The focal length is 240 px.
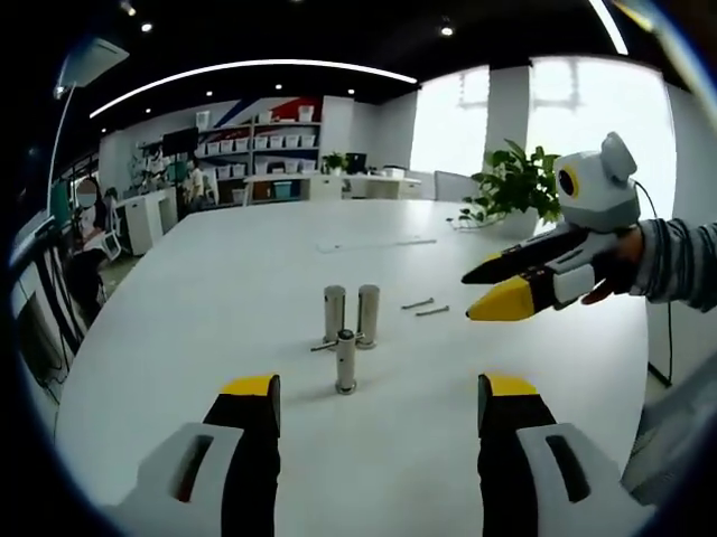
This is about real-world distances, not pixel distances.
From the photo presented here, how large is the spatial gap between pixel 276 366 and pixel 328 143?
17.706 feet

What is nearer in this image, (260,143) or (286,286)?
(286,286)

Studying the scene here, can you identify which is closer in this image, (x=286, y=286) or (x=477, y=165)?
(x=286, y=286)

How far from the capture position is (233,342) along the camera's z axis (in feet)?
0.70

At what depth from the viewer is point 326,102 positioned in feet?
14.02

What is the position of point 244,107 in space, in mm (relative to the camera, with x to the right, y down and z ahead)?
(-2880, -3735, 3749)

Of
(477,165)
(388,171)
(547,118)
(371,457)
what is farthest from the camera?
(388,171)

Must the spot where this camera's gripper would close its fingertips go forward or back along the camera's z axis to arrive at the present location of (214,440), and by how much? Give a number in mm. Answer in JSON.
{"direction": "back", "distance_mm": 69}

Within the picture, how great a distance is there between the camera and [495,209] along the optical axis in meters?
0.70

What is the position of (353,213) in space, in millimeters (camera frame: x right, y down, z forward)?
(-69, -212, 798)

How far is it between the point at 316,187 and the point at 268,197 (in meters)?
2.27

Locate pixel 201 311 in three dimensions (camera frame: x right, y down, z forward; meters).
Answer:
(-0.226, 0.048, 0.249)

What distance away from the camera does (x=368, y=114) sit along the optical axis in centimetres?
474.9

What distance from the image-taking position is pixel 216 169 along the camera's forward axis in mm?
3806

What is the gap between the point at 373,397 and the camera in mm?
181

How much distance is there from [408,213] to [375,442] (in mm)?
826

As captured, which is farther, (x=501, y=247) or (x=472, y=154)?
(x=472, y=154)

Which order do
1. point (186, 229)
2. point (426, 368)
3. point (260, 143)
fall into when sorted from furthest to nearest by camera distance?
point (260, 143) > point (186, 229) > point (426, 368)

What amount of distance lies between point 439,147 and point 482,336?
395.5 cm

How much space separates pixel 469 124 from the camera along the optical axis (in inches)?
109.16

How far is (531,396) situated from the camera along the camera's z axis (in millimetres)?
71

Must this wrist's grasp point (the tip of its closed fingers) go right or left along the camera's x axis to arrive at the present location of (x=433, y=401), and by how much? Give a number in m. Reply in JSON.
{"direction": "right", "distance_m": 0.048}

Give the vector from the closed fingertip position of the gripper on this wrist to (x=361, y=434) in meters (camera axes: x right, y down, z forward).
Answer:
(-0.013, 0.061, 0.032)

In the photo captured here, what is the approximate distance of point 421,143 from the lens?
3785 mm

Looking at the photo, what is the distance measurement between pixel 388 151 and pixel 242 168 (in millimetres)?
3154

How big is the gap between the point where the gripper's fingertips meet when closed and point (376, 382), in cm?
8.9

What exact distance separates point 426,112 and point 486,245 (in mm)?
4128
